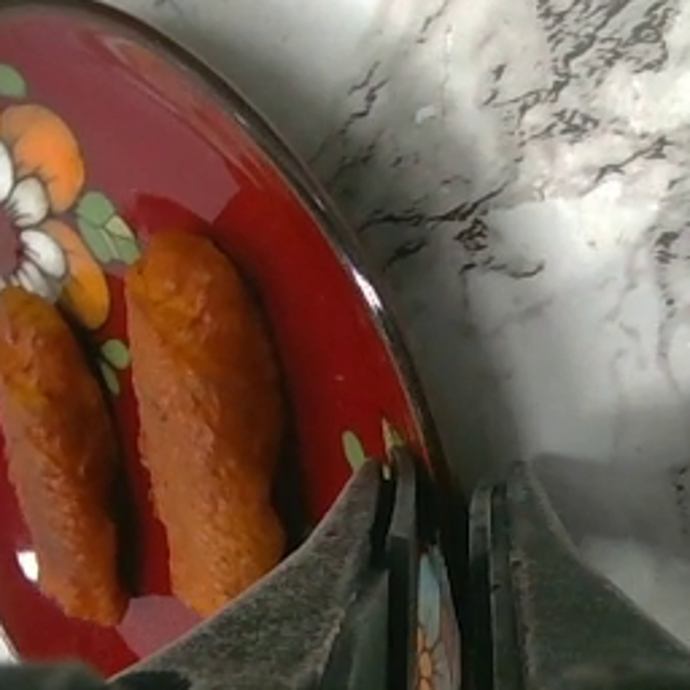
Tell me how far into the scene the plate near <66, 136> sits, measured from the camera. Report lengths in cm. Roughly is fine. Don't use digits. seventeen centimetres
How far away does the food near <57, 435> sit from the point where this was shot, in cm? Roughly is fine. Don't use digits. eighteen centimetres
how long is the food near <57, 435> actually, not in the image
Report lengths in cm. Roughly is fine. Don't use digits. six centimetres
